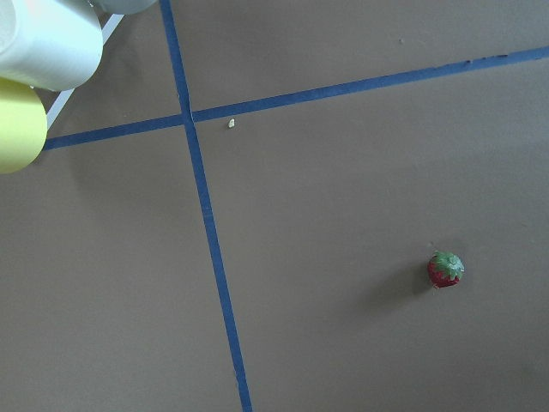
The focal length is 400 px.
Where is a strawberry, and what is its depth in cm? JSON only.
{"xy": [444, 268], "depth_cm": 35.9}
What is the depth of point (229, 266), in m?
0.385
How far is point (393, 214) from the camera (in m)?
0.381
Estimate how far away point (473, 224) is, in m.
0.383
